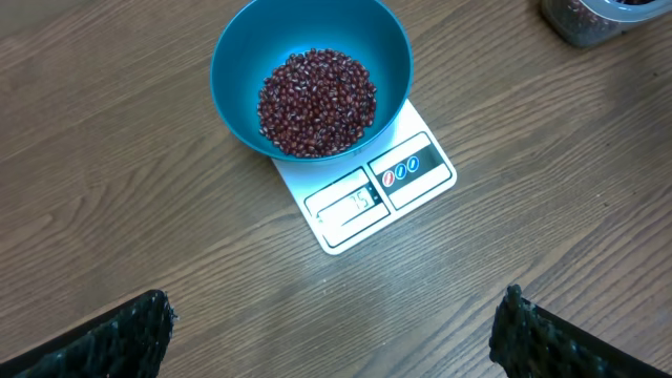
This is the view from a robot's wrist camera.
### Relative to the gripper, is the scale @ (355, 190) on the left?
No.

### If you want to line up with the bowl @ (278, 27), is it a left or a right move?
Left.

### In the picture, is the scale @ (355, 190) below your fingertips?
No.

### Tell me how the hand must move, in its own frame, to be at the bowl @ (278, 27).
56 mm to the left; 68 mm up; 289 mm forward.

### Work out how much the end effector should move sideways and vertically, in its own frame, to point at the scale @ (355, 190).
18 mm to the right; 76 mm down.

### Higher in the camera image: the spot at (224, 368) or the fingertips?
The fingertips.

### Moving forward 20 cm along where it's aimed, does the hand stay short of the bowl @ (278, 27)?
Yes.

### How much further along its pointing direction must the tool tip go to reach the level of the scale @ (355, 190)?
231 mm.

